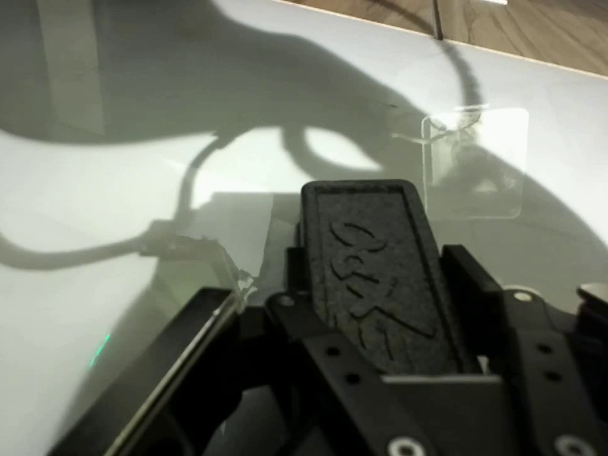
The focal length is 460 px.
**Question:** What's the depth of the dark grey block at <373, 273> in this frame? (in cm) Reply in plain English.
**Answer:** The dark grey block at <373, 273> is at a depth of 15.3 centimetres.

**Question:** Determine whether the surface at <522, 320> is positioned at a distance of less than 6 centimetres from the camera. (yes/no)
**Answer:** No.

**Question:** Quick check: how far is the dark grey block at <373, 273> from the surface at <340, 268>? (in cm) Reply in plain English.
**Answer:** The real-world distance between the dark grey block at <373, 273> and the surface at <340, 268> is approximately 1.1 centimetres.

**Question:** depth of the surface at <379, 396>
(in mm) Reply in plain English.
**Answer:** Along the camera's viewing axis, the surface at <379, 396> is 80 millimetres out.

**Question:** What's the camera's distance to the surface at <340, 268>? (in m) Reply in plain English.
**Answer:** Measured from the camera, the surface at <340, 268> is 0.154 metres away.

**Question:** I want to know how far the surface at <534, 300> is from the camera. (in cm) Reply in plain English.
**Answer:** The distance from the camera to the surface at <534, 300> is 12.6 centimetres.

